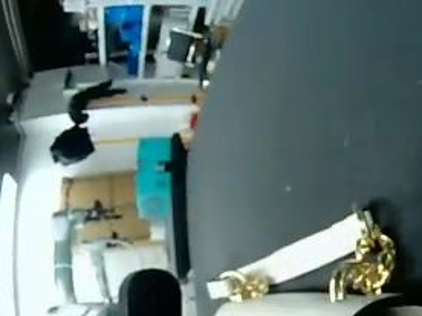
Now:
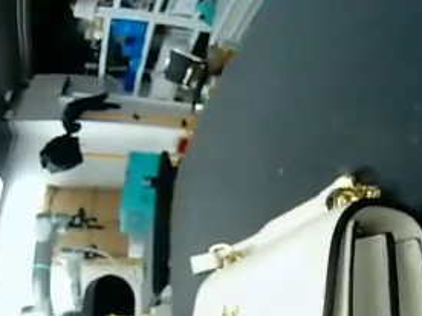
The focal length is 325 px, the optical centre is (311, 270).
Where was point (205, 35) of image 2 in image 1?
[203, 11]
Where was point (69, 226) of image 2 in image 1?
[86, 220]
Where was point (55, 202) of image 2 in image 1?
[72, 194]
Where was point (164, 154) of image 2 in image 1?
[175, 137]
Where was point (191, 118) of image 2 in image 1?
[200, 94]
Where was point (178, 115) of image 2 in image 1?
[187, 91]
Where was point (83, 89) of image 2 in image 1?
[86, 79]
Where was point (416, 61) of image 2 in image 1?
out of view
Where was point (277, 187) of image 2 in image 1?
[288, 206]
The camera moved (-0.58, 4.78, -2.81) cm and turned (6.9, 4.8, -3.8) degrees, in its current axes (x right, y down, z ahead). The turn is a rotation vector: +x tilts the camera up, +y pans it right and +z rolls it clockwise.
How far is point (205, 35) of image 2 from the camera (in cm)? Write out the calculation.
In image 1: (203, 11)
Lens distortion: too large to triangulate
Estimated depth ~ 227.5 cm
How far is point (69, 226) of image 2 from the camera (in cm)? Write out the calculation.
In image 1: (86, 220)
Lens distortion: too large to triangulate
Estimated depth ~ 123.4 cm
